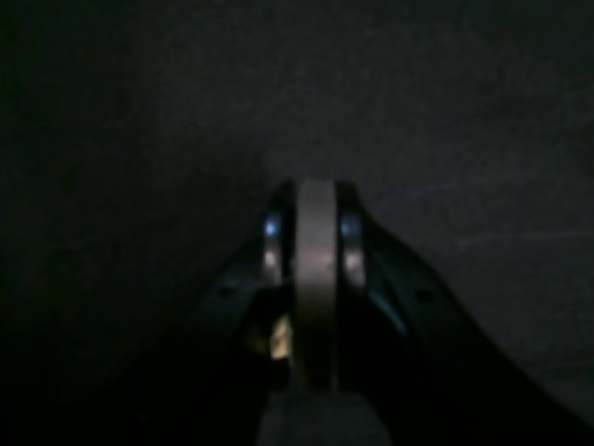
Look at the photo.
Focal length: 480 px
### Let me know the depth of the point at (159,82). Give it in inches.
7.1 inches

### At what distance from the camera does the point at (542,355) appear, in inches?
6.6 inches

### Which is further off, the point at (402,323) or the point at (437,220)?
The point at (437,220)

### Could you estimate how far the point at (390,146) is from the camera, in inches?
6.8 inches

### How far back from the lens is the point at (521,3), in inches?
6.6 inches

### How far off is the point at (179,68) from whoever took this picture, in inches?
7.1 inches

### how far between the point at (402,323) and the point at (521,3)
Give it in inches.
5.7 inches

